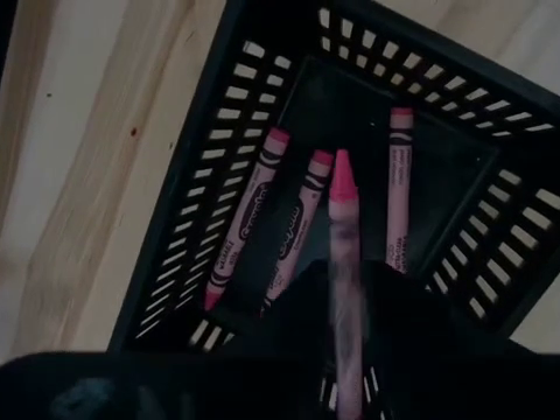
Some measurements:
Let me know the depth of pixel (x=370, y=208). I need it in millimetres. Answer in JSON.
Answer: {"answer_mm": 156}
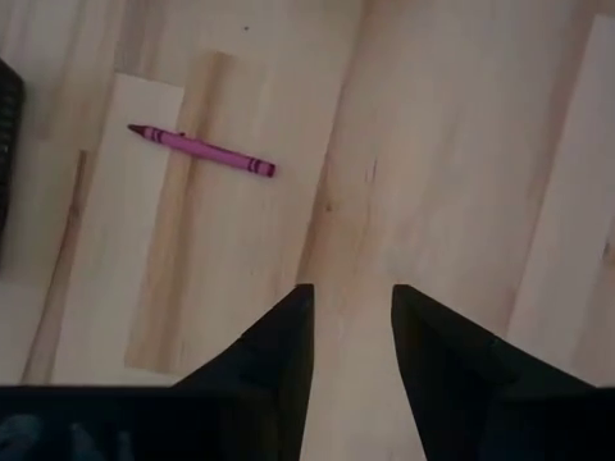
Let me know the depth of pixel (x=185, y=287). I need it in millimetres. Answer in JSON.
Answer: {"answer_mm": 260}
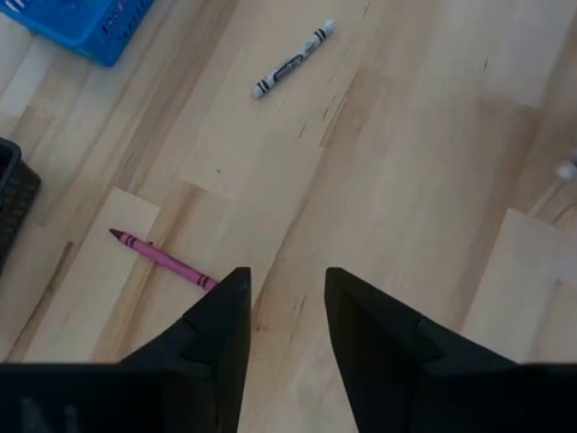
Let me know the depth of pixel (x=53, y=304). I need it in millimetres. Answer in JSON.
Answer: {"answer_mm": 272}
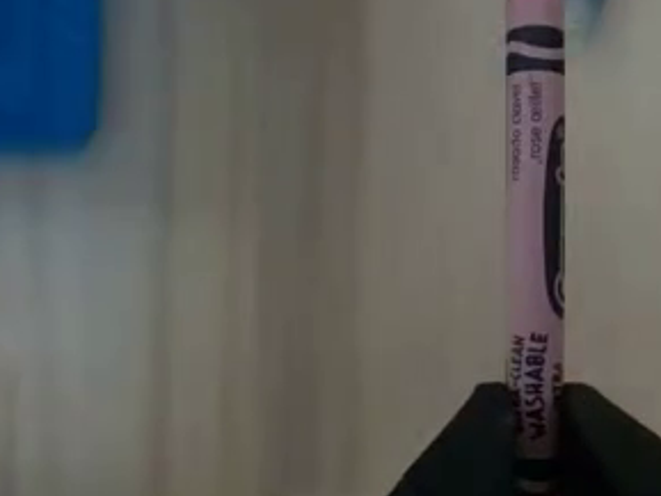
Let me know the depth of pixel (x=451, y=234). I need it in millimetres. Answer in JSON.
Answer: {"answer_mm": 170}
